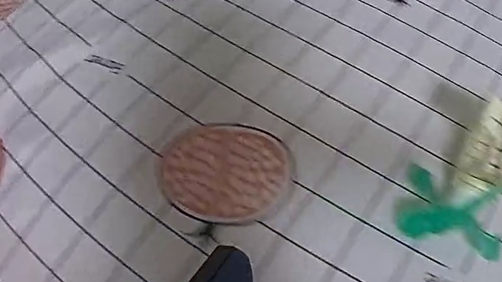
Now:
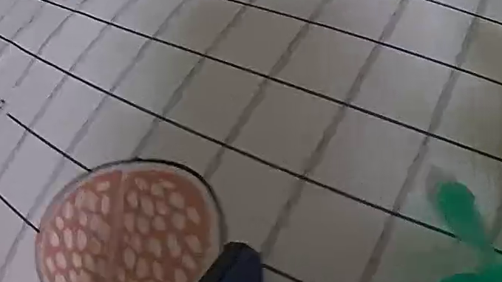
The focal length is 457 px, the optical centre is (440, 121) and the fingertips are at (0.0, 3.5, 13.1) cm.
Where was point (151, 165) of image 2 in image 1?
[249, 130]
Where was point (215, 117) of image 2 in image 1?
[290, 109]
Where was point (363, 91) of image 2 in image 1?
[378, 112]
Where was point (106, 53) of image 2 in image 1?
[211, 52]
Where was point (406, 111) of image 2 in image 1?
[400, 127]
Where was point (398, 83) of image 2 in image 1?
[397, 110]
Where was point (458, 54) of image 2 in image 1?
[432, 100]
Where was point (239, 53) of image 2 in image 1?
[305, 74]
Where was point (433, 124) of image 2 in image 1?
[414, 137]
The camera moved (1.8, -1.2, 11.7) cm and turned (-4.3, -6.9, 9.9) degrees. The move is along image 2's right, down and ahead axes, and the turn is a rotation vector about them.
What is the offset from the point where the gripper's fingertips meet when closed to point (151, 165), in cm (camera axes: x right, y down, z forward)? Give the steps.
Match in image 1: (249, 130)
Lens distortion: too large to triangulate
Depth ≈ 12.3 cm
Right of the camera ≈ -9.1 cm
Down from the camera ≈ 1.4 cm
From the fingertips = (right, down, depth) - fingertips = (-9.1, 1.4, 12.3) - (0.0, 3.5, 13.1) = (-9.1, -2.1, -0.8) cm
Between the fingers? no
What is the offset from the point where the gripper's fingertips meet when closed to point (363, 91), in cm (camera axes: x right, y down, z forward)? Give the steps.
Match in image 1: (378, 112)
Lens distortion: small
With the camera's turn undone = (378, 112) rotated by (4.3, 6.9, -9.9) degrees = (429, 84)
Parallax in x = 429 - 363 = 66 px
Pixels from centre = 429 - 440 = -11 px
Depth = (focal length · move right - pixels from centre · move ahead) / parallax = (457 · 1.8 - (-11) · 11.7) / 66 = (822.6 - (-128.7)) / 66 = 951.3 / 66 = 14.4 cm
Right of the camera = (x - centre x) · depth / focal length = (363 - 440) · 14.4 / 457 = -2.4 cm
Down from the camera = (y - centre y) · depth / focal length = (91 - 121) · 14.4 / 457 = -0.9 cm
From the fingertips = (right, down, depth) - fingertips = (-2.4, -0.9, 14.4) - (0.0, 3.5, 13.1) = (-2.4, -4.4, 1.3) cm
Between the fingers? no
